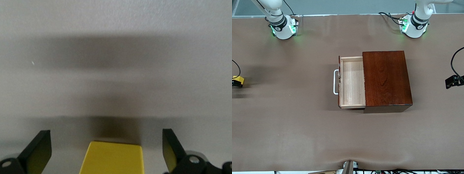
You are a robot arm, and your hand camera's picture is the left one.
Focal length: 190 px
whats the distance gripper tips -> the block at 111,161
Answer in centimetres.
2 centimetres
